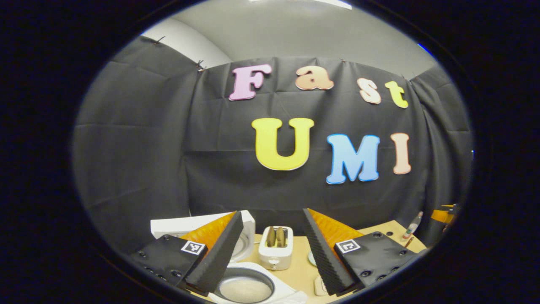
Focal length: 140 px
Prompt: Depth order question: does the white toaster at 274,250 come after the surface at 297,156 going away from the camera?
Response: No

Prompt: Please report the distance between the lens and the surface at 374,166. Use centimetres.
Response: 64.4 centimetres

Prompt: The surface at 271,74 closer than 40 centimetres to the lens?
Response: No

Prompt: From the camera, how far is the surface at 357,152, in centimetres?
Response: 67.4 centimetres

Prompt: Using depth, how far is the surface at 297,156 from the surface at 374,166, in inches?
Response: 20.0 inches

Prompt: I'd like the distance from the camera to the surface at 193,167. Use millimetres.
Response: 810 millimetres

